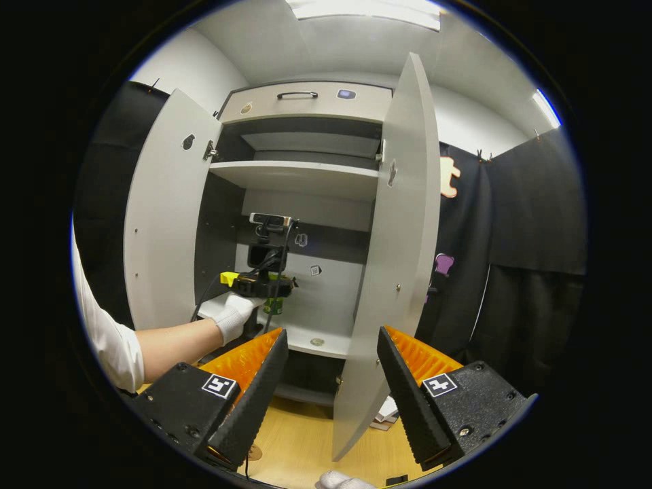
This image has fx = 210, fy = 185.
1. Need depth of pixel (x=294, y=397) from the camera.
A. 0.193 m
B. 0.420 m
B
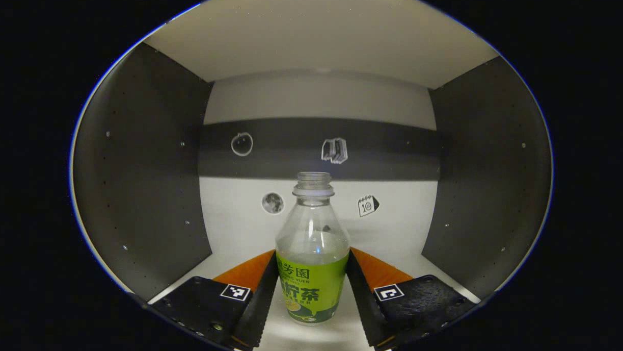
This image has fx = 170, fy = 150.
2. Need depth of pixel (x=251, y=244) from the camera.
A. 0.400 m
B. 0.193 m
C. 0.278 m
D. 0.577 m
C
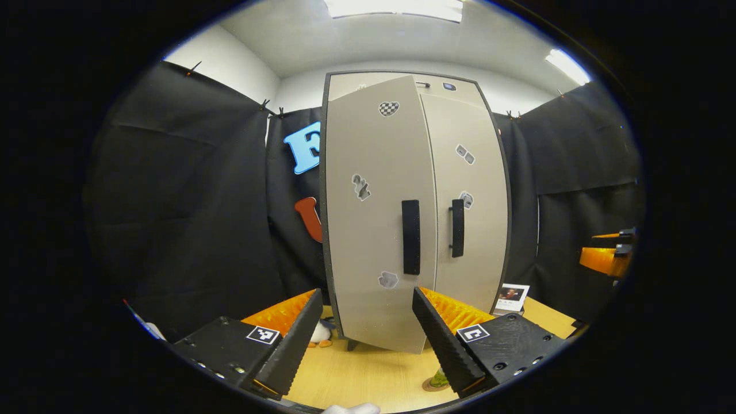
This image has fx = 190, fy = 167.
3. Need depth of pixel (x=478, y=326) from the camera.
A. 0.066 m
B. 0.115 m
A
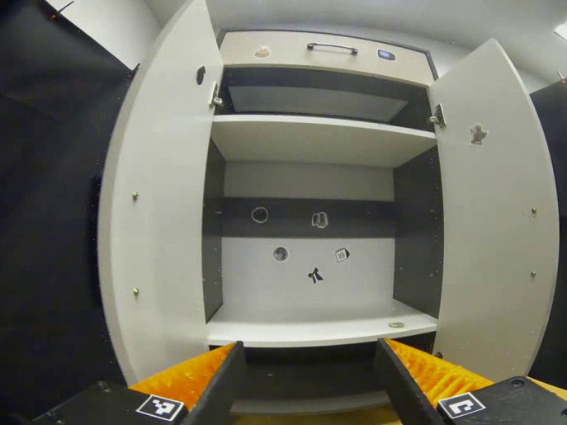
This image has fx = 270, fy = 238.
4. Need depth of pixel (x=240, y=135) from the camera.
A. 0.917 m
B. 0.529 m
B
